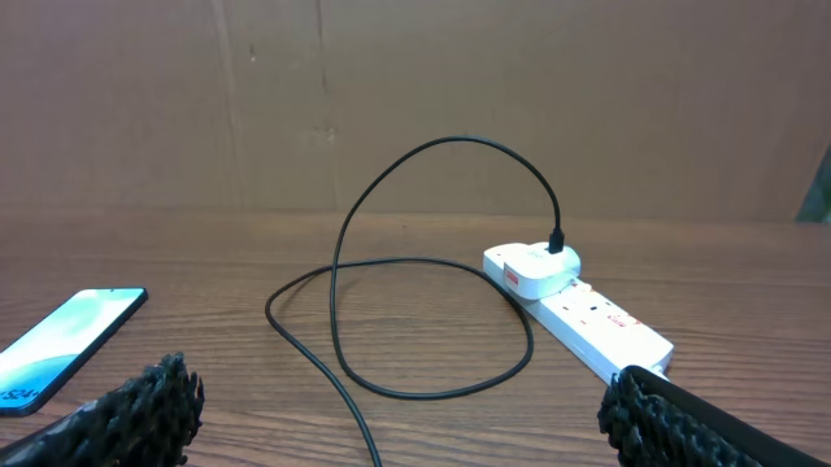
(1) How much farther forward along the tool axis is the phone than the fingertips?
Solution: 20.6 cm along the approach axis.
(2) With respect to the gripper, is the phone located on the left or on the right?
Solution: That's left.
